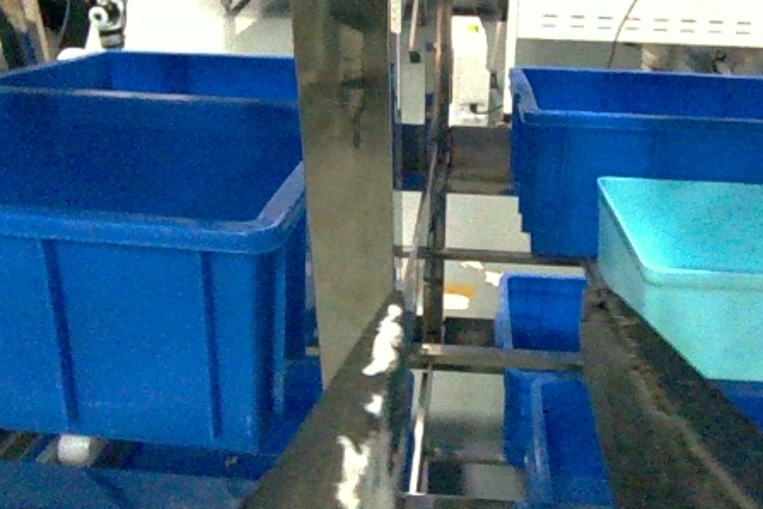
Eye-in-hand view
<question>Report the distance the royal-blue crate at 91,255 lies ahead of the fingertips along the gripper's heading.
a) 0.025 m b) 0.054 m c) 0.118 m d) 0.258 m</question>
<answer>d</answer>
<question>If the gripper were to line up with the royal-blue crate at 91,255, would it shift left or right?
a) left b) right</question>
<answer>a</answer>
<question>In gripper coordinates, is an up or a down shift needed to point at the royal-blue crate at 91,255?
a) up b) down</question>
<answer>b</answer>
